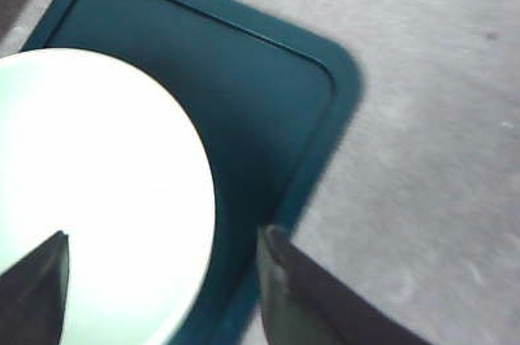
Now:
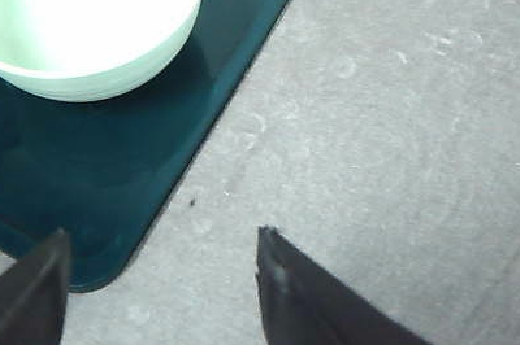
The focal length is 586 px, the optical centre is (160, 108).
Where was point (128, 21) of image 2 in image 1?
[113, 212]
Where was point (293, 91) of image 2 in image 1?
hidden
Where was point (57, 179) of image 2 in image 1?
out of view
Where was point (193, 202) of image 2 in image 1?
out of view
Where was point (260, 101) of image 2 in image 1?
hidden
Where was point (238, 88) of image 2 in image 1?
[259, 311]
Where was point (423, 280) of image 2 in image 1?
out of view
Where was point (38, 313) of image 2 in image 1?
on the gripper
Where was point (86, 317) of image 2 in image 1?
out of view
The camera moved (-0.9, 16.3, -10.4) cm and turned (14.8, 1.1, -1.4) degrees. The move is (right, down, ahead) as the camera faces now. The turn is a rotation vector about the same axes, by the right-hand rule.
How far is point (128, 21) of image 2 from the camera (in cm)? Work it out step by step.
Same point in image 1: (113, 212)
Lens distortion: small
Without the rotation = (113, 212) rotated by (-14.8, -1.1, 1.4) degrees = (92, 378)
Parallax in y = 378 − 21 = 357 px
Pixels from centre = 378 − 108 = 270 px
Depth = (focal length × move down − pixels from centre × move ahead) ÷ parallax = (586 × 16.3 − 270 × (-10.4)) ÷ 357 = (9551.8 − (-2808)) ÷ 357 = 12359.8 ÷ 357 = 34.6 cm
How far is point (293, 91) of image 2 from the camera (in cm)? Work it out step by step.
Same point in image 1: hidden, so can't triangulate
Depth ≈ 32.4 cm
